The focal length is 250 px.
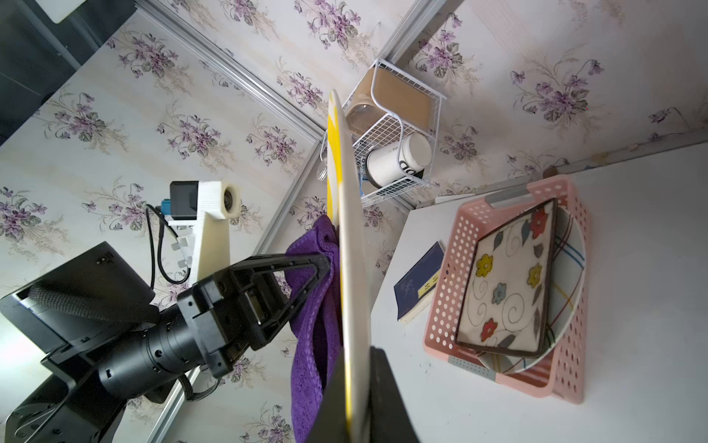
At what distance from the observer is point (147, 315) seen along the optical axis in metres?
0.204

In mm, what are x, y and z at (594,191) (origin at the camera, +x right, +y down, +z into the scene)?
(398, -45, 415)

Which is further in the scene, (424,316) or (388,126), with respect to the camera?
(424,316)

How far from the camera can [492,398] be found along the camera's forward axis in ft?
1.275

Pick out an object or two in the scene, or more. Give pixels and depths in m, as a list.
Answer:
- round white dish (570, 265): 0.302 m
- dark blue book (419, 283): 0.643 m
- square flowery dish (506, 283): 0.401 m

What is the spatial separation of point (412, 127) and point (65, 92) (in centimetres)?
77.5

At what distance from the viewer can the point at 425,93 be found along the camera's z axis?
0.493 metres

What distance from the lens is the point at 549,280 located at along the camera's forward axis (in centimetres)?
32.5

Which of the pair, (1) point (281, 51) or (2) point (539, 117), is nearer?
(2) point (539, 117)

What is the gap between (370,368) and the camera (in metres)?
0.081

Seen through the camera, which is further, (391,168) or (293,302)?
(391,168)

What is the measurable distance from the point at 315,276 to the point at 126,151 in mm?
685

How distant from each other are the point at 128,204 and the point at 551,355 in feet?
2.842

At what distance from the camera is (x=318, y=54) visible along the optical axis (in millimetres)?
565

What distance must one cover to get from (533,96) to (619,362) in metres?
0.388

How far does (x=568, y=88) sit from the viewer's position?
0.401 m

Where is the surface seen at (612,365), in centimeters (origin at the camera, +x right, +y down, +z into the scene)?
(31.0, 16.4, 29.9)

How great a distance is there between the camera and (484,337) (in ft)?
1.278
